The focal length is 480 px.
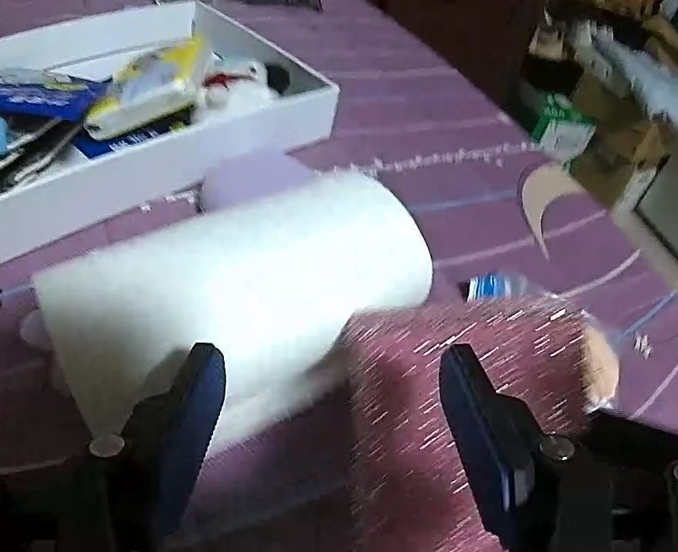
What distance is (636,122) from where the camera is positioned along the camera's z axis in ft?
3.148

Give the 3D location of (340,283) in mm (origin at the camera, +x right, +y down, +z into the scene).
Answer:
(1, 3, 168)

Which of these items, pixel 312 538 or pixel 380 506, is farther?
pixel 312 538

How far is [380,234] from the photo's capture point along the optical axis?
0.181 m

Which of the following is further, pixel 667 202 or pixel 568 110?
pixel 667 202

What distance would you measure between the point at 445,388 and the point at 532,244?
206mm

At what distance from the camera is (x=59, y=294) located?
128 millimetres

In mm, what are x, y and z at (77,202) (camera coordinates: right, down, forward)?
(-126, -33, 203)

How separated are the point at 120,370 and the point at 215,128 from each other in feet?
0.509

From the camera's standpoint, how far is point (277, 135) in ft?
0.902

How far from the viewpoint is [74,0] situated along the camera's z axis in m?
0.408

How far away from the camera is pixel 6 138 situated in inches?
7.53

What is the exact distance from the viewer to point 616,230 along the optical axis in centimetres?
32.9

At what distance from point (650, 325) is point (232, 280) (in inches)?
10.65

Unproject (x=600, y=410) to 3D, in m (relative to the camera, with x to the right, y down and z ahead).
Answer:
(0.082, 0.044, 0.130)

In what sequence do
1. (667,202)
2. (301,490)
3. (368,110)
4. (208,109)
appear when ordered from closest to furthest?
1. (301,490)
2. (208,109)
3. (368,110)
4. (667,202)

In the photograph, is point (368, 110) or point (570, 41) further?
point (570, 41)

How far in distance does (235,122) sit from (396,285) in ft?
0.423

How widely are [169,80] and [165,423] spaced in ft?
0.689

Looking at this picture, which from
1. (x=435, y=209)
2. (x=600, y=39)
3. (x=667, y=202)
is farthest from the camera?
(x=667, y=202)

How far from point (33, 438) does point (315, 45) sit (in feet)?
1.332

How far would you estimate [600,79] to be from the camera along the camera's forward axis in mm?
1007

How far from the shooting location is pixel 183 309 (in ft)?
0.449
